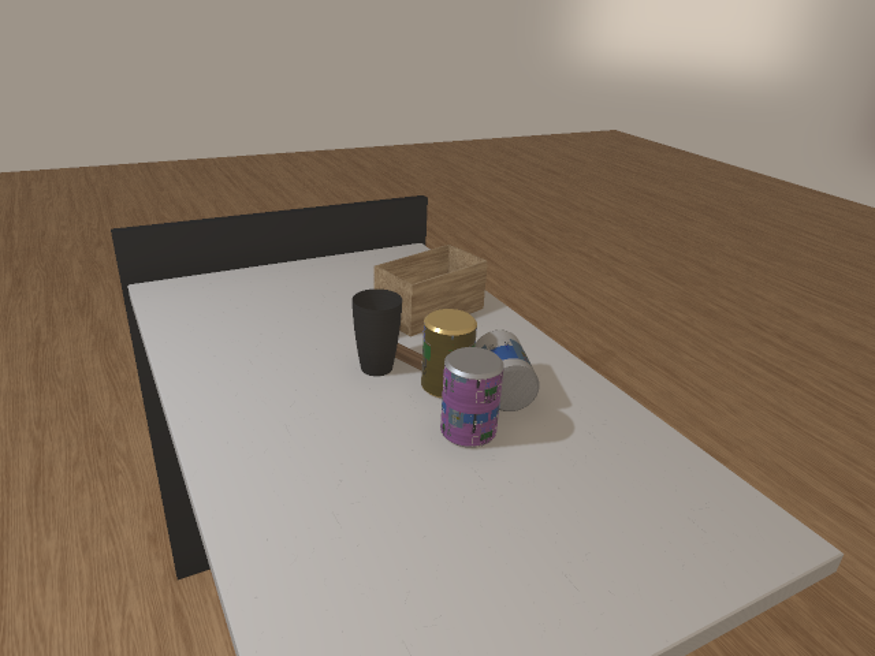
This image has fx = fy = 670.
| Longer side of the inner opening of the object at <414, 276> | 17 cm |
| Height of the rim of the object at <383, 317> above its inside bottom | 11 cm |
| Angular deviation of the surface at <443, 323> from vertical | 89° |
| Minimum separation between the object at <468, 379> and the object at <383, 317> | 13 cm |
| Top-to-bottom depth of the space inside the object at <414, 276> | 9 cm |
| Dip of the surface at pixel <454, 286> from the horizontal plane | 90° |
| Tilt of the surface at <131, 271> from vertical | 0° |
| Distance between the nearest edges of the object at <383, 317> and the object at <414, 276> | 8 cm |
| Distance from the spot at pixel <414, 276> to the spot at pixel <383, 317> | 28 cm |
